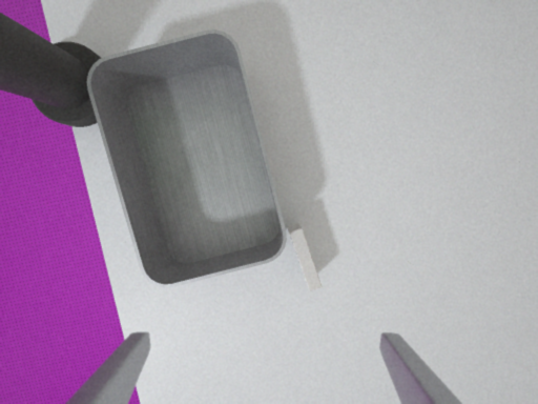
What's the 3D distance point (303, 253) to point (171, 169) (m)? 0.18 meters
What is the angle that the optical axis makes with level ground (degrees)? 86 deg
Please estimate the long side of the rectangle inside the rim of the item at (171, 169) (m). 0.22 meters
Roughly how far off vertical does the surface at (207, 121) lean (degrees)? 90 deg
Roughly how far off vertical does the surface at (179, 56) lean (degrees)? 0 deg
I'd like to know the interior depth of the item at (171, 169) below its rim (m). 0.07 meters
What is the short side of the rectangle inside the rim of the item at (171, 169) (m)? 0.14 meters
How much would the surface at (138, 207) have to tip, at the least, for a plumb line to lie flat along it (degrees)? 0 deg
